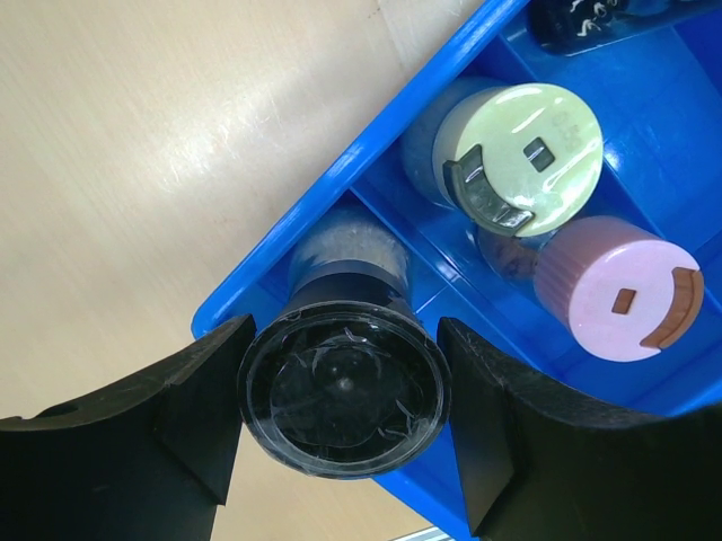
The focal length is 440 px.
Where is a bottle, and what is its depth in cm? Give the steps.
Position in the image: (344, 389)
Opposite edges: (281, 315), (450, 393)
Span in pixels = sqrt((450 - 281)^2 + (393 - 315)^2) = 186 px
True span: about 4.9 cm
Distance = focal length * true span / span in pixels = 440 * 4.9 / 186 = 11.6 cm
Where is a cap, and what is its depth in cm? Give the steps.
Position in the image: (623, 286)
Opposite edges: (571, 332), (663, 240)
Span in pixels = sqrt((663 - 571)^2 + (332 - 240)^2) = 130 px
True span: about 4.2 cm
Distance = focal length * true span / span in pixels = 440 * 4.2 / 130 = 14.2 cm
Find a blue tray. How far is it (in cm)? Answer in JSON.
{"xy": [650, 85], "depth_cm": 22.8}
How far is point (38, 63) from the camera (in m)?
0.225
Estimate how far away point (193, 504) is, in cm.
9.5
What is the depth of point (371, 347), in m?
0.114
